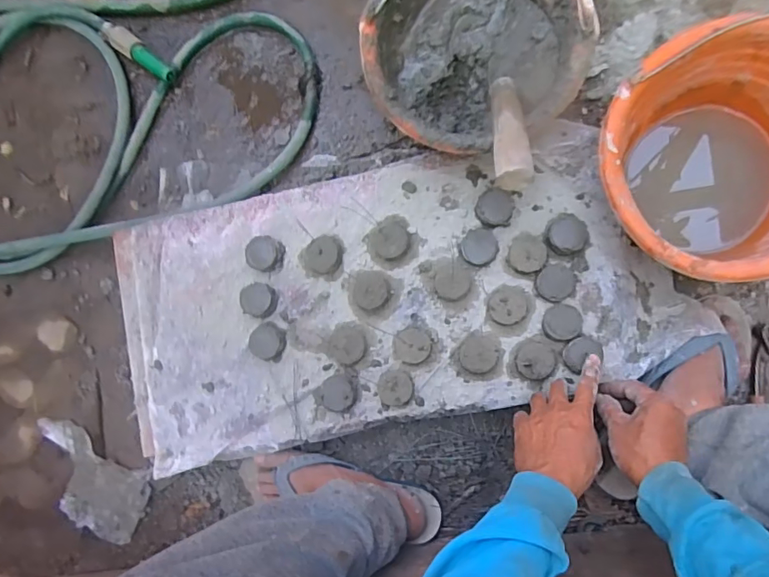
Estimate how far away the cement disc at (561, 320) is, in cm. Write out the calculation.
Opposite edges: (541, 322), (582, 322)
Real span ~ 4.9 cm
Span in the image = 582 - 541 = 41 px
Focal length ~ 500 px
Depth = focal length * real span / span in the image = 500 * 4.9 / 41 = 59.8 cm
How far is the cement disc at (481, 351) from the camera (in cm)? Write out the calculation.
Opposite edges: (456, 353), (500, 353)
Real span ~ 5.4 cm
Span in the image = 500 - 456 = 44 px
Depth = focal length * real span / span in the image = 500 * 5.4 / 44 = 61.4 cm
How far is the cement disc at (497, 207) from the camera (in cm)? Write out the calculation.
Opposite edges: (474, 207), (515, 207)
Real span ~ 4.9 cm
Span in the image = 515 - 474 = 41 px
Depth = focal length * real span / span in the image = 500 * 4.9 / 41 = 59.8 cm
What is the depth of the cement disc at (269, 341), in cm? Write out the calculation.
Opposite edges: (267, 321), (267, 361)
Real span ~ 5.1 cm
Span in the image = 361 - 321 = 40 px
Depth = focal length * real span / span in the image = 500 * 5.1 / 40 = 63.8 cm
